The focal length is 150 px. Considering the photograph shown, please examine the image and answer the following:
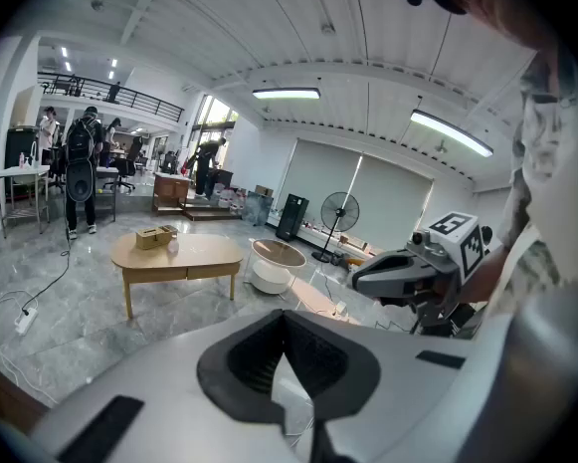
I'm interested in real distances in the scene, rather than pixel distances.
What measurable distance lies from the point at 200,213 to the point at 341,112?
12.011ft

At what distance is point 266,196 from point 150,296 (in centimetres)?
334.0

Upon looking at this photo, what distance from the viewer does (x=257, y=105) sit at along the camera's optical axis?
3100mm

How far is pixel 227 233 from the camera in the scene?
9.197ft

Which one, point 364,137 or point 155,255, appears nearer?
point 155,255

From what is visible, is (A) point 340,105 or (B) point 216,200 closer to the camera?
(A) point 340,105

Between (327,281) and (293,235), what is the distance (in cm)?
161.2

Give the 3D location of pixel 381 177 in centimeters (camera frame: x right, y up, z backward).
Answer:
(222.7, 128.7, -320.7)

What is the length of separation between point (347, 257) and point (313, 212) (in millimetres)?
1455

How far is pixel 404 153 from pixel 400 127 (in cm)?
77.2

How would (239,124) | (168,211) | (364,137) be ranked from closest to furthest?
(168,211) < (364,137) < (239,124)

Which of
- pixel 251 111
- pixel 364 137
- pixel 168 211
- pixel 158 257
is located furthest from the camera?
pixel 251 111

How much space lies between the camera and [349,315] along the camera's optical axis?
1.67 meters

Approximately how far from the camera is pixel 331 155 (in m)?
3.62

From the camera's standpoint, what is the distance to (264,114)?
3548 millimetres

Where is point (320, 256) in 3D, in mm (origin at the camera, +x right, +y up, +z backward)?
(686, -534, -3172)

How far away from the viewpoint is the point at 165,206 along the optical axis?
2.56 m

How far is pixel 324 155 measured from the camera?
3.69 metres

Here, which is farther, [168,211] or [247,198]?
[247,198]

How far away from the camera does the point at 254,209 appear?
12.673ft

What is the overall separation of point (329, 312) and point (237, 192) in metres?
3.78

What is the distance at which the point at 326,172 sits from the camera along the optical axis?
371.3 centimetres

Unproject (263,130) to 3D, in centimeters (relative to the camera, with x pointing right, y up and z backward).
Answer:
(-78.5, 319.2, -419.0)
